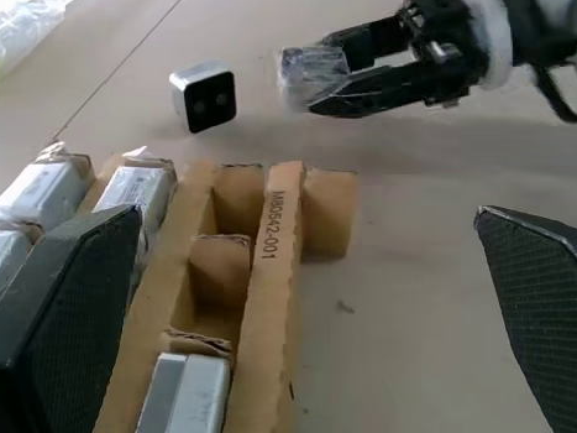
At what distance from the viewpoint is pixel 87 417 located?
7.2 centimetres

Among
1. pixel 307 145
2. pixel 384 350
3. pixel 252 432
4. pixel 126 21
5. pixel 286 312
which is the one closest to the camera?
pixel 252 432

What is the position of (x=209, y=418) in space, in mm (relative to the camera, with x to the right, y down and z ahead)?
(-23, 59, 143)

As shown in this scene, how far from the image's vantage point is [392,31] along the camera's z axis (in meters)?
0.289

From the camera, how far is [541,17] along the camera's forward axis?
0.253 metres

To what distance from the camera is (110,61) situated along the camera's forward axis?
0.383m

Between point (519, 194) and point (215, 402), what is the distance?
8.15 inches

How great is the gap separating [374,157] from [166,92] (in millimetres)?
161

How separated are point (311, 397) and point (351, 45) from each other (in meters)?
0.199

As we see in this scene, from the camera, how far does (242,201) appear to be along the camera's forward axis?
0.226 meters

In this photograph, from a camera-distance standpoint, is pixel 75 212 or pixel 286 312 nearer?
pixel 286 312

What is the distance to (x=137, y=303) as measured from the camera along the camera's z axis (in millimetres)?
177

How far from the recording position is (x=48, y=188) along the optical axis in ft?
0.685

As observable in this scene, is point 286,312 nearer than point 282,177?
Yes

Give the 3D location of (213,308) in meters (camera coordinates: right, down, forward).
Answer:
(-0.032, 0.038, 0.205)

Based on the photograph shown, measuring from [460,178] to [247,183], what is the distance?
131 mm

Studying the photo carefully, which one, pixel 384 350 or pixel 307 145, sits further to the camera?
pixel 307 145

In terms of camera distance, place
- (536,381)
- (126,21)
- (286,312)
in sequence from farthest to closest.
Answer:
1. (126,21)
2. (286,312)
3. (536,381)

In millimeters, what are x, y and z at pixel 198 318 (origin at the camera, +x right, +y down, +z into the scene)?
(-38, 42, 202)

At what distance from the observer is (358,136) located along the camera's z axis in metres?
0.313

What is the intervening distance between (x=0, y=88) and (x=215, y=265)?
0.272 metres

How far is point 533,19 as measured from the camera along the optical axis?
0.250 meters
